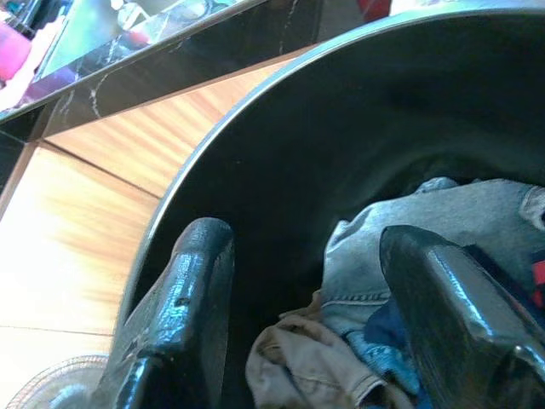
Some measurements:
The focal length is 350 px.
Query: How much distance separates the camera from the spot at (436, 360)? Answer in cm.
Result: 7.1 cm from the camera.
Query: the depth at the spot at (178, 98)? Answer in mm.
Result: It's 686 mm away.
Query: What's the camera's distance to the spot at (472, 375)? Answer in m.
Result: Around 0.061 m.
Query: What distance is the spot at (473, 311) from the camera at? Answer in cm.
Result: Estimated at 6.1 cm.
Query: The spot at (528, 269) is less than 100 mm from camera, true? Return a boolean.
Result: False
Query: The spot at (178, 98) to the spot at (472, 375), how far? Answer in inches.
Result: Estimated: 27.8 in.
